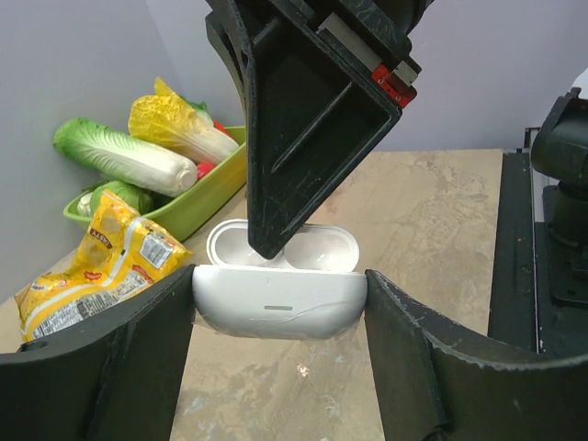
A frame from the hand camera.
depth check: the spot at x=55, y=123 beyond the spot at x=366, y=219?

yes

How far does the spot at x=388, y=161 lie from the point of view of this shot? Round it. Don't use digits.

sixty-five centimetres

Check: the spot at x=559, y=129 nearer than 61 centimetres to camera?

yes

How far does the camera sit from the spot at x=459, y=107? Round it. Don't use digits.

sixty-two centimetres

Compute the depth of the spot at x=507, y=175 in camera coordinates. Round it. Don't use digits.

fifty-three centimetres

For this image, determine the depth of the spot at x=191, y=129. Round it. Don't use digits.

sixty-three centimetres

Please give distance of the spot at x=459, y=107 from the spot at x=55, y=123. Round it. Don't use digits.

seventy-two centimetres

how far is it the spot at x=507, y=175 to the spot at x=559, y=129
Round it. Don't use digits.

twenty-two centimetres

